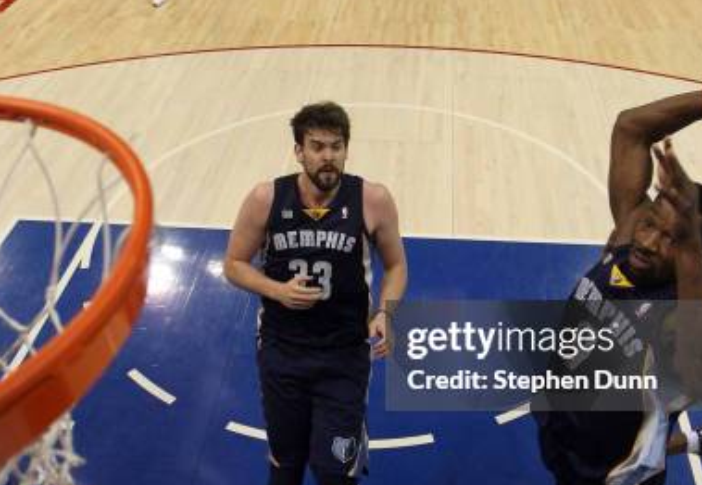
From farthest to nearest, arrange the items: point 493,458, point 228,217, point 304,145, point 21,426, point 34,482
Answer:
point 228,217
point 493,458
point 304,145
point 34,482
point 21,426

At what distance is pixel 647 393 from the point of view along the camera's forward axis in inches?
112

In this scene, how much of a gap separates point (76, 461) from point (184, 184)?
3666 millimetres

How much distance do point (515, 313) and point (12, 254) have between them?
9.94 feet

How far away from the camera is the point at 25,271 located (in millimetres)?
4877

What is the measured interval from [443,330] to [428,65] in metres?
3.44

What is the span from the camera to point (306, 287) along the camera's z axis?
2.93 m

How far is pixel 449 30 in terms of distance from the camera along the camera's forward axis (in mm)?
8034

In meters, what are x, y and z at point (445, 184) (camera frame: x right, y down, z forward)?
(0.64, -0.40, 5.80)

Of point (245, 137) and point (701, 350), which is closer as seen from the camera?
point (701, 350)

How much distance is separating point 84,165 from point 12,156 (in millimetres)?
563

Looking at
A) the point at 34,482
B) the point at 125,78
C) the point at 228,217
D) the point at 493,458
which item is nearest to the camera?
the point at 34,482

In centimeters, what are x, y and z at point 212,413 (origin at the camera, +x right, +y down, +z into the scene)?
(-68, 83, 403)

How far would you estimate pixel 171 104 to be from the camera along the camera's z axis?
22.0 ft

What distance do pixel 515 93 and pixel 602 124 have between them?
79 cm

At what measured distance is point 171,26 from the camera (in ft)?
26.5

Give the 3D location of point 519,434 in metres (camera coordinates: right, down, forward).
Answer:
(0.79, 0.90, 4.01)

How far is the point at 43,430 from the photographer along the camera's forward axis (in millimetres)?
1638

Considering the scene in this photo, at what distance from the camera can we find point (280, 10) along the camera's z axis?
27.7 ft

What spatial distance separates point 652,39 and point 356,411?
20.1 feet

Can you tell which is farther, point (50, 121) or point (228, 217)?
point (228, 217)

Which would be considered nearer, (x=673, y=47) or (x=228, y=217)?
(x=228, y=217)

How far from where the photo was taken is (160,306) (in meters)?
4.65
